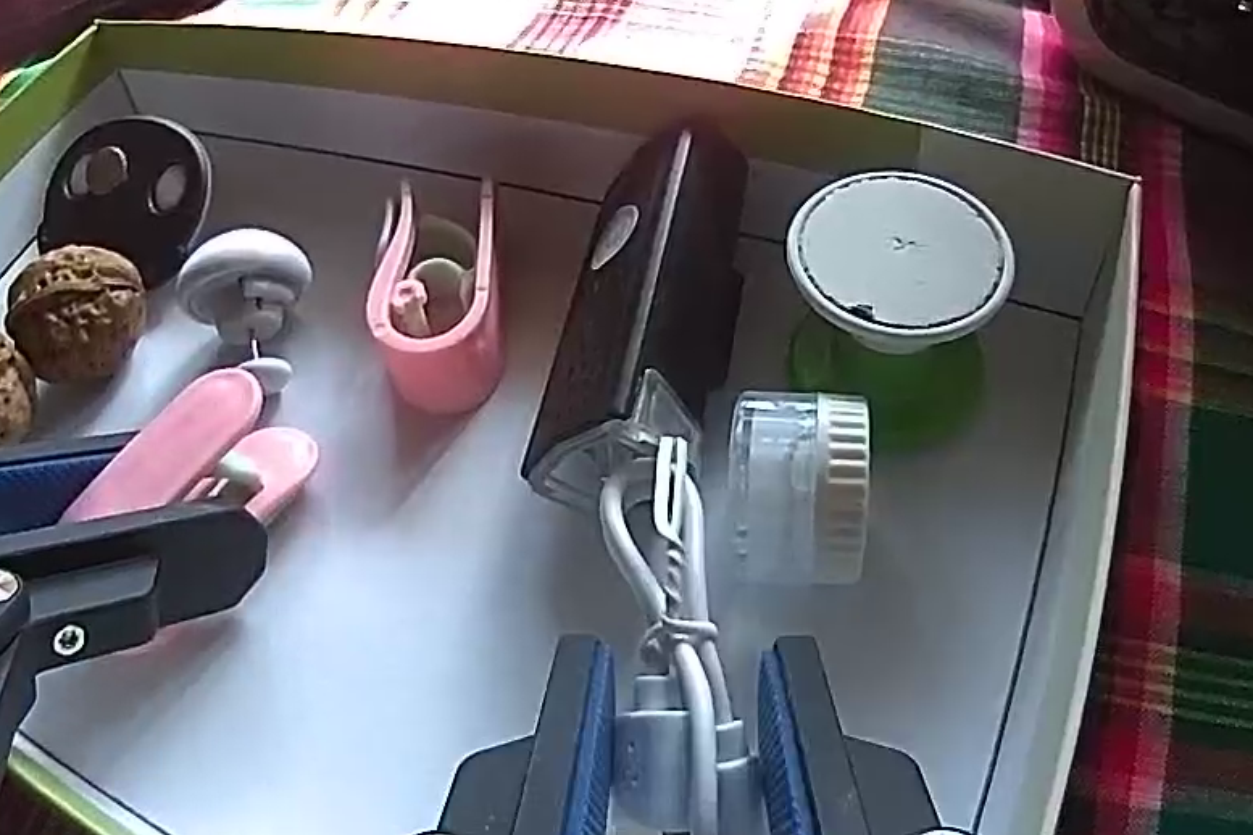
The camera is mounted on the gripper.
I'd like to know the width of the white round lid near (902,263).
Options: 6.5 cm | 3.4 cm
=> 3.4 cm
